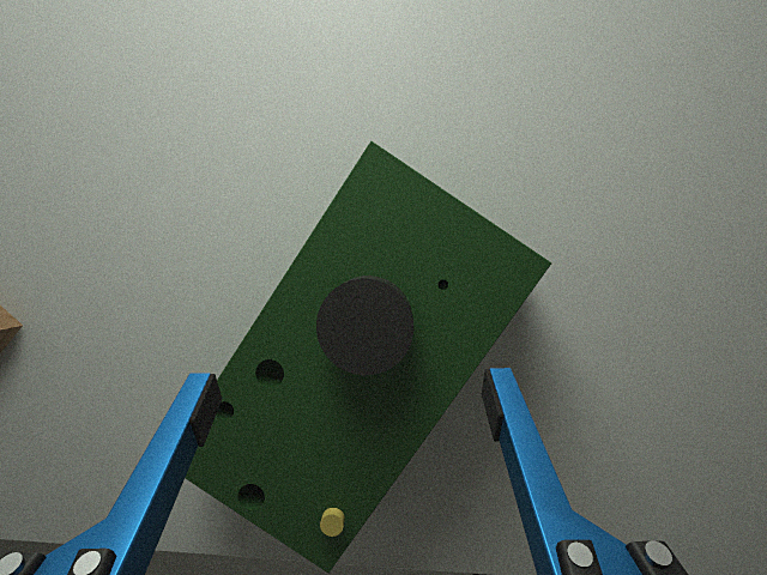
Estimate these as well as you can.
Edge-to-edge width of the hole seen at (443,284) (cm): 0.5 centimetres
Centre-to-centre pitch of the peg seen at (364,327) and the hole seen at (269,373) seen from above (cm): 6.0 centimetres
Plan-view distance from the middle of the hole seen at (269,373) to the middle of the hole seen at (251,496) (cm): 7.0 centimetres
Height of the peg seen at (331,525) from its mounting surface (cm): 0.6 centimetres
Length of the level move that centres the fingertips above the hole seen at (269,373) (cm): 6.1 centimetres
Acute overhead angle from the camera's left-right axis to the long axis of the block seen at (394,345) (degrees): 56°
